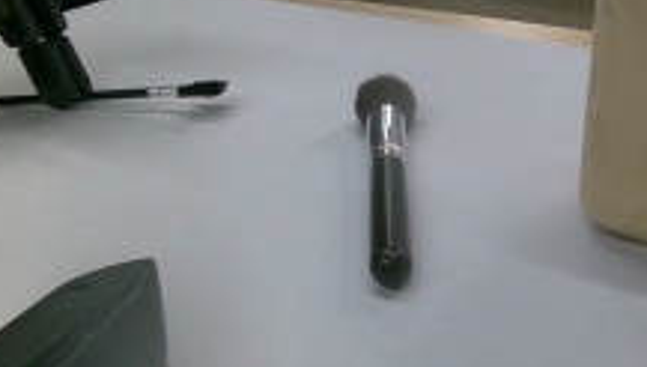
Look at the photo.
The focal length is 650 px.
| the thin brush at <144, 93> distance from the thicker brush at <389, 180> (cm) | 21.1 |
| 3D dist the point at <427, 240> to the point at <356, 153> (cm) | 8.9 |
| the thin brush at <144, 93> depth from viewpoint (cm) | 43.2 |
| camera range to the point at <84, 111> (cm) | 43.6 |
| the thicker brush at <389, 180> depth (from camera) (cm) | 28.2 |
